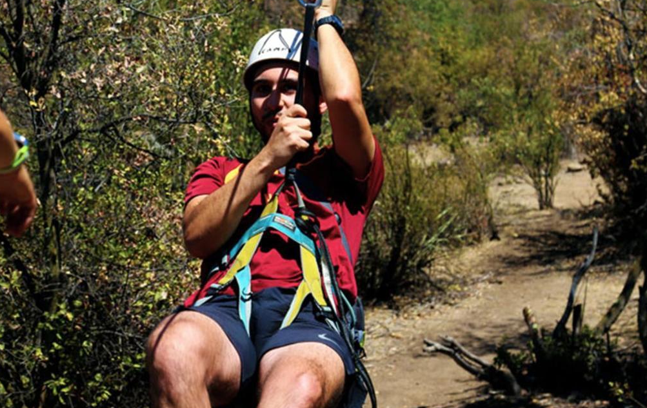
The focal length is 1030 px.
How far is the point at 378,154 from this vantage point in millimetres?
3507

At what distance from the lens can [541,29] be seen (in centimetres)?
2727

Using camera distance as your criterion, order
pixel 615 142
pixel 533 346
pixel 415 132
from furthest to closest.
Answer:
1. pixel 415 132
2. pixel 615 142
3. pixel 533 346

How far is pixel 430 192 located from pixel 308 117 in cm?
938

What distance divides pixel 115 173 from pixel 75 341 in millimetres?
861

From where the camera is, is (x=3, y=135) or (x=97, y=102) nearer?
(x=3, y=135)

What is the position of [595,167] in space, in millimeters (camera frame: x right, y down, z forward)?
(3425, -463, 12954)

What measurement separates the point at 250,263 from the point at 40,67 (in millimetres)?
2283

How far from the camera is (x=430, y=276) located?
1322 cm

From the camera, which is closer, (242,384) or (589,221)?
(242,384)

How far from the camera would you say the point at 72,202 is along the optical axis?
17.1ft

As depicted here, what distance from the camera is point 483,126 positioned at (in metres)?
24.0

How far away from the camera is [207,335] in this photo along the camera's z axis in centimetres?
289

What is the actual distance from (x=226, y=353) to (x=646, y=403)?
5314 mm

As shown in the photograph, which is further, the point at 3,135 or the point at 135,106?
the point at 135,106

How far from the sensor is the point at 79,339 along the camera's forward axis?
5144 mm

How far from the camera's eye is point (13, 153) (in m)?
1.93

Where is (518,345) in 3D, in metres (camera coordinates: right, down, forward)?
(1.93, 1.40, 10.15)

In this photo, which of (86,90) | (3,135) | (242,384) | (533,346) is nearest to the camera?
(3,135)

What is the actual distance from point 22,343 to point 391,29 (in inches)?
716

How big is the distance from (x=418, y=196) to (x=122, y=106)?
7459 mm

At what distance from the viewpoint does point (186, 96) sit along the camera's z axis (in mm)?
5210

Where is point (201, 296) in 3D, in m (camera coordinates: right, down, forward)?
(-0.38, 0.29, 3.19)
